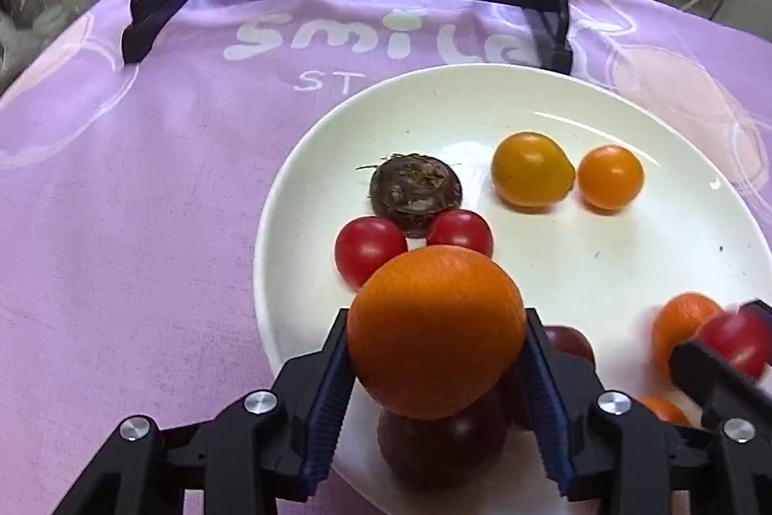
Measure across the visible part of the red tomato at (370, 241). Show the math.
True size ≈ 2.9 cm
Opposite edges: (337, 268), (394, 223)
Size in pixels = √((394 - 337)² + (268 - 223)²) = 73 px
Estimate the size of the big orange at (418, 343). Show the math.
True size ≈ 4.3 cm
Opposite edges: (369, 393), (497, 265)
Size in pixels = √((497 - 369)² + (393 - 265)²) = 181 px
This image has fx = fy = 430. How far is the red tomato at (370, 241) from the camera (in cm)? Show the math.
Depth = focal length × true size / size in pixels = 430 × 2.9 / 73 = 17.1 cm
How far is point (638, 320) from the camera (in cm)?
18.6
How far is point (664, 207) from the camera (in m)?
0.230
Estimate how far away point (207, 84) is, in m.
0.246
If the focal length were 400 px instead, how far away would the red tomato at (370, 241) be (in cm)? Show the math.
Depth = focal length × true size / size in pixels = 400 × 2.9 / 73 = 15.9 cm
